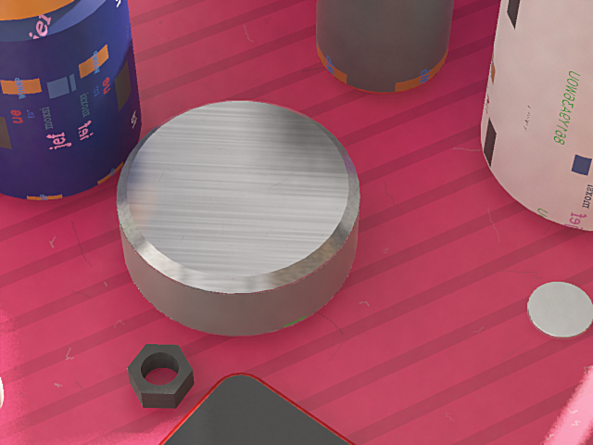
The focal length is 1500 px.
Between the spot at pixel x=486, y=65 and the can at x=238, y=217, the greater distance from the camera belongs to the spot at pixel x=486, y=65.
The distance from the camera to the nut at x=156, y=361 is 0.513 m.
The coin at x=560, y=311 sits 0.530 m from the camera.
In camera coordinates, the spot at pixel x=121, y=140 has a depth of 0.552 m.
